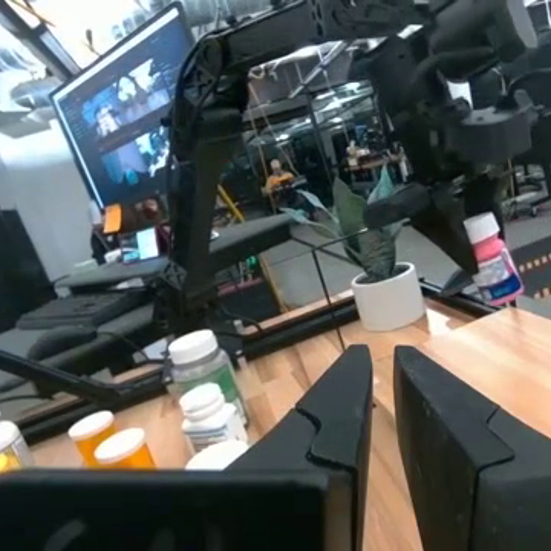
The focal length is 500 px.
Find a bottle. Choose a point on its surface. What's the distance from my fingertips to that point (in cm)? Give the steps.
Where the fingertips would meet: pixel (387, 361), depth ≈ 10.9 cm
Bottle: pixel (493, 264), depth ≈ 44.3 cm
Forward = object depth - fingertip depth = 44.3 - 10.9 = 33.4 cm
Right of the fingertips ≈ 12.8 cm
Down from the fingertips ≈ -3.1 cm
Total distance = √(forward² + right² + down²) = √(33.4² + 12.8² + (-3.1)²) = 35.9 cm
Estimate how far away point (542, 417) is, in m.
0.353
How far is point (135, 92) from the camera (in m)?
1.161
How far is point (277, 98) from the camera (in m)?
4.561
